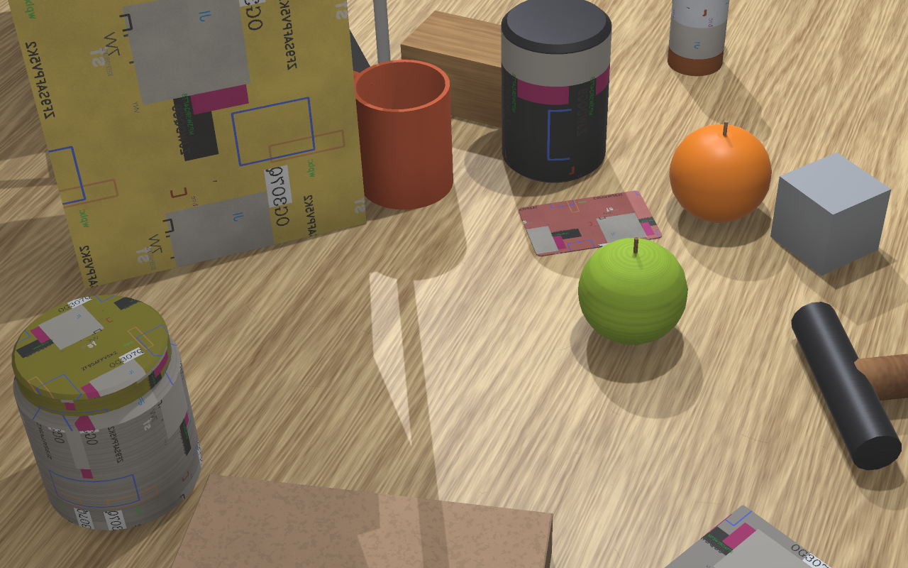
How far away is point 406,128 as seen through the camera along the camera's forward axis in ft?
2.907

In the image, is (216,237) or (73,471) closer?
(73,471)

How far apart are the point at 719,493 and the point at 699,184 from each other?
22.9 cm

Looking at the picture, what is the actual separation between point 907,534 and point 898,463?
50 mm

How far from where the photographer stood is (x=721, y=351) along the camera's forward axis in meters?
0.810

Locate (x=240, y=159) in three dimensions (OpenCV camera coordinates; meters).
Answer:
(-0.134, -0.078, 0.852)

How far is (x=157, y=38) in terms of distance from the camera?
2.569 ft

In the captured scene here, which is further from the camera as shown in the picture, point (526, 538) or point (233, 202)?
point (233, 202)

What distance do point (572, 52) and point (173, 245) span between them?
287 millimetres

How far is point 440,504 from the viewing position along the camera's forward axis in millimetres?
683

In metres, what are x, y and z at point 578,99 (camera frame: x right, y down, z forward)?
(0.083, -0.123, 0.901)

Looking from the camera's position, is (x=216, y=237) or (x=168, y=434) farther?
(x=216, y=237)

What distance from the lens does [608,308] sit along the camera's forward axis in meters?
0.783

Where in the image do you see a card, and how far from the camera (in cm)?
[588,222], 90.9 cm

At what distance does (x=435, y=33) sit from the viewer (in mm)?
1010

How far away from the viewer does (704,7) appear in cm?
101.1

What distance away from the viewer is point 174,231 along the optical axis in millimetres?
868

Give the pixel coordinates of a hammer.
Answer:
(853, 385)

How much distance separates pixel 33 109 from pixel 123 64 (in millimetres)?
287
